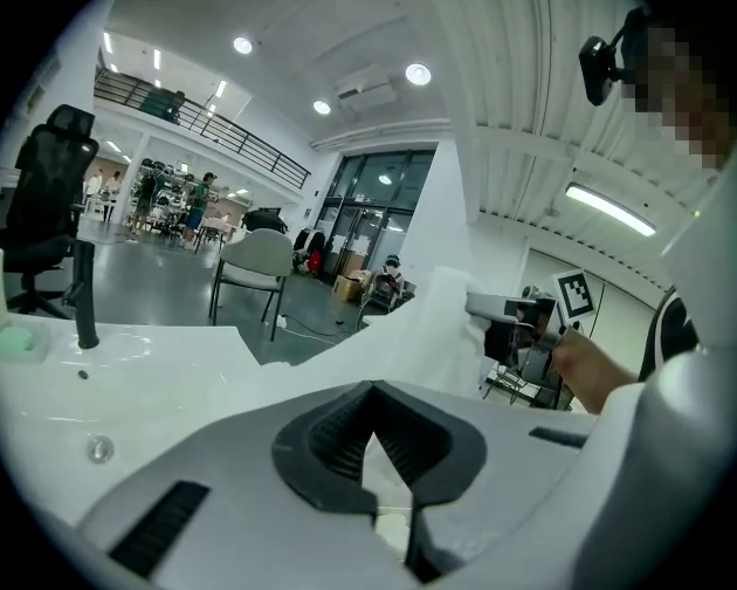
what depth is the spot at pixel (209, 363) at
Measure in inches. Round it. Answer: 10 in, roughly.
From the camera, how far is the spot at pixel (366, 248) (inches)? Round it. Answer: Maybe 184 in.
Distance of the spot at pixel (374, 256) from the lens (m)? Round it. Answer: Roughly 4.53 m.
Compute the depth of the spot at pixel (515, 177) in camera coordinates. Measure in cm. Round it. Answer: The camera is 166 cm from the spot at pixel (515, 177).
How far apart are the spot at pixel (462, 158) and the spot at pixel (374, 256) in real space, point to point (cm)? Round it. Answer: It comes to 312 cm.
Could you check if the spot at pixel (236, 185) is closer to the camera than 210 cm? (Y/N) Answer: N.
